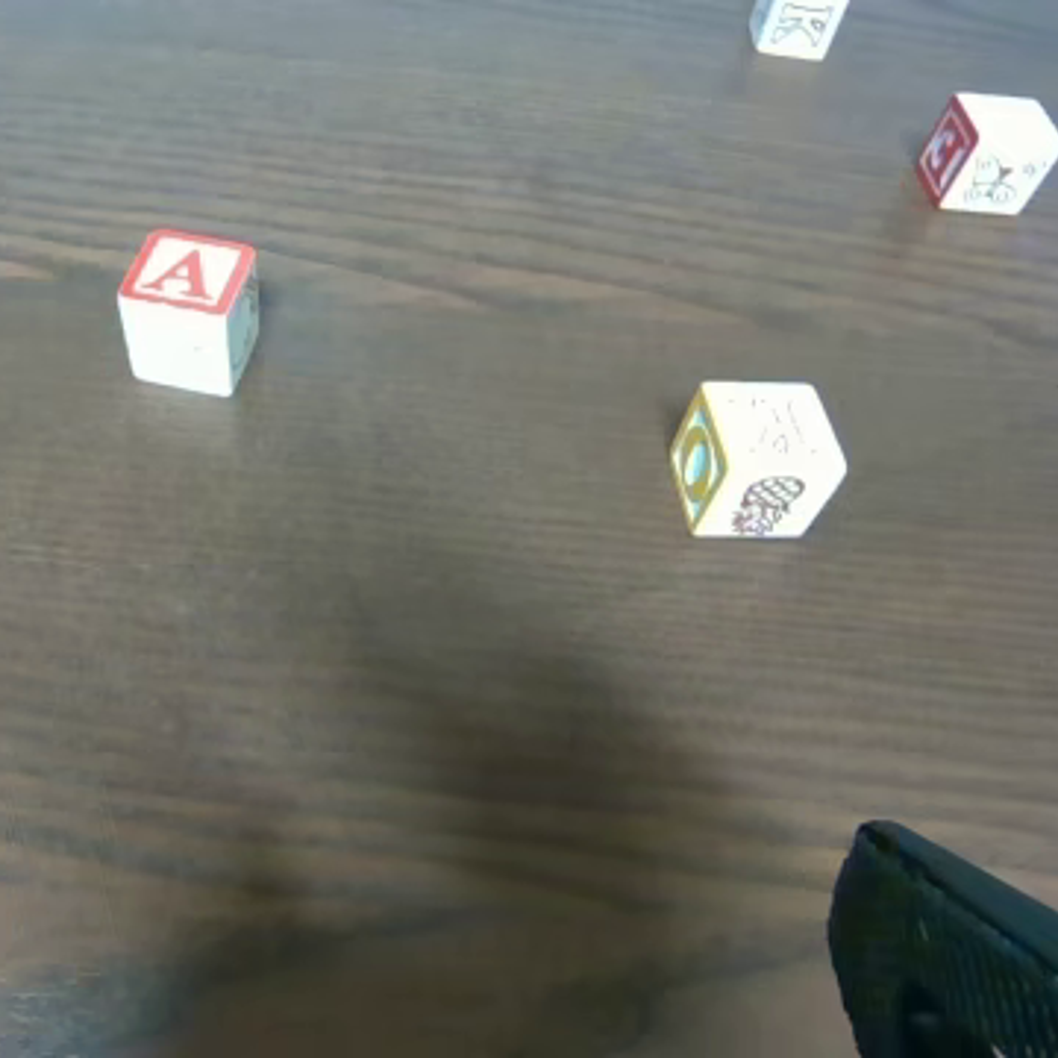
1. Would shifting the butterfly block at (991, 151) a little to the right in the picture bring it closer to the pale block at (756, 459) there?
No.
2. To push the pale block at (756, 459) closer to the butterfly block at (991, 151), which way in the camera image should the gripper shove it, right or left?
Right.
